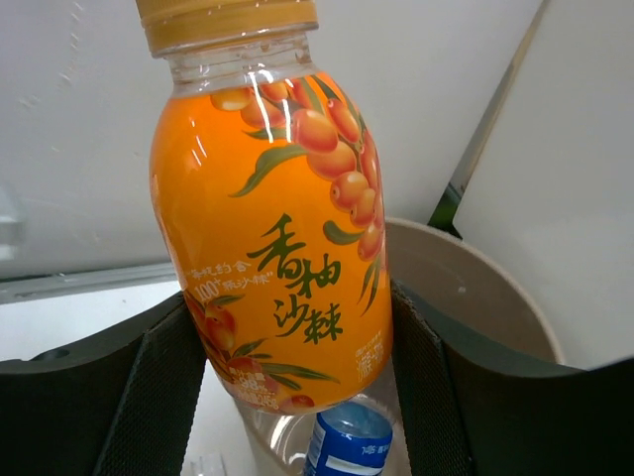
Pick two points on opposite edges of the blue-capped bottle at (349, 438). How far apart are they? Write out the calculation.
True size: about 6.4 cm
Edges: (311, 438), (391, 438)
Apparent size = 391 - 311 = 80 px
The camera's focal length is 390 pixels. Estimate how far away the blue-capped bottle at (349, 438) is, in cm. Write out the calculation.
Distance from the camera = focal length * true size / apparent size = 390 * 6.4 / 80 = 31.2 cm
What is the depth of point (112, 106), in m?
0.422
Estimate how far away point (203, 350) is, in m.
0.130
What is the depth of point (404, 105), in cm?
51.0
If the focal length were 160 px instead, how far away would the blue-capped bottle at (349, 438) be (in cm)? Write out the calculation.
Distance from the camera = focal length * true size / apparent size = 160 * 6.4 / 80 = 12.8 cm
